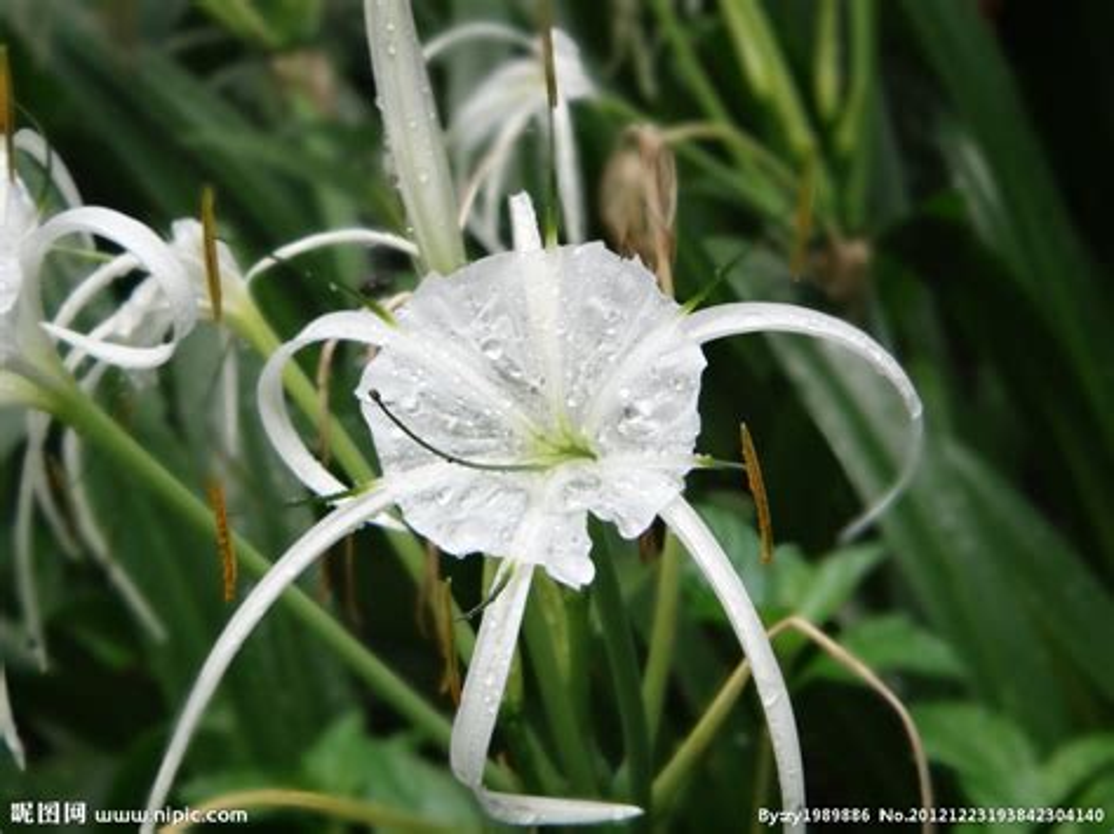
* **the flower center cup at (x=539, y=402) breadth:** 7.0 centimetres
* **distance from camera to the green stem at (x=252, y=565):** 62.6 centimetres
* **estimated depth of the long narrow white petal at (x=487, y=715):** 56.1 centimetres
